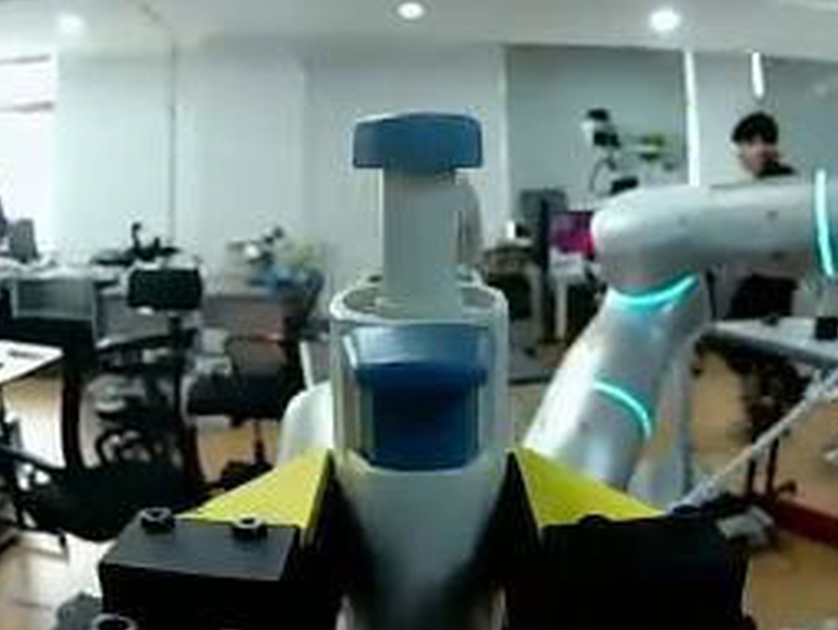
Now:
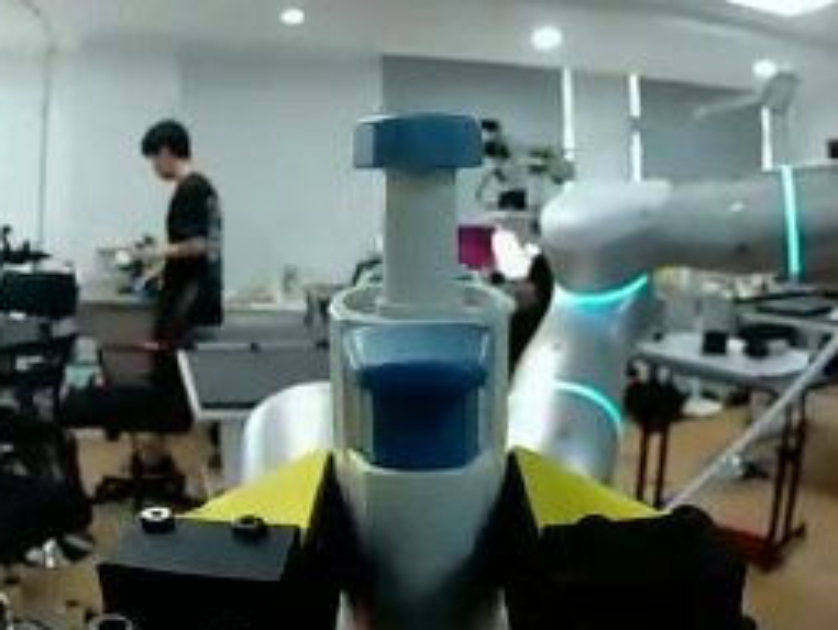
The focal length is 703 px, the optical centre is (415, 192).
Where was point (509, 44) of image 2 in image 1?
[628, 28]
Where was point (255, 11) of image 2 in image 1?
[374, 8]
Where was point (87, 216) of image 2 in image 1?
[219, 211]
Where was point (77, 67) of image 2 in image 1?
[201, 69]
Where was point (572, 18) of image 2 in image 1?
[687, 0]
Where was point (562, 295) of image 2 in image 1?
[613, 295]
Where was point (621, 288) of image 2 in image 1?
[667, 289]
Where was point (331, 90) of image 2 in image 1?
[457, 80]
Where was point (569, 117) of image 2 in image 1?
[692, 98]
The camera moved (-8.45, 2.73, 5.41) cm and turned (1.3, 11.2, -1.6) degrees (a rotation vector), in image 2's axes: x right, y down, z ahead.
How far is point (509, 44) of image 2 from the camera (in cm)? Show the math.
Same point in image 1: (628, 28)
Lens distortion: too large to triangulate
Estimated depth: about 524.9 cm
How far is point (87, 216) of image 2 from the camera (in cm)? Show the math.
Same point in image 1: (219, 211)
Lens distortion: too large to triangulate
Estimated depth: about 472.5 cm
